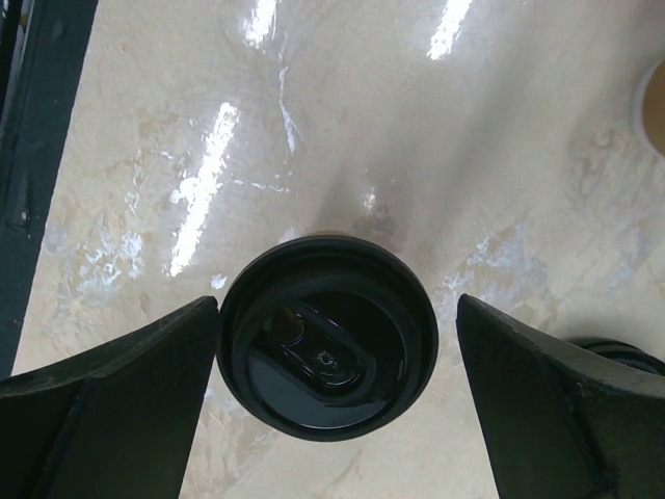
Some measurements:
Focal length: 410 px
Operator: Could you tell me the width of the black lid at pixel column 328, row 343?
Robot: 8.0 centimeters.
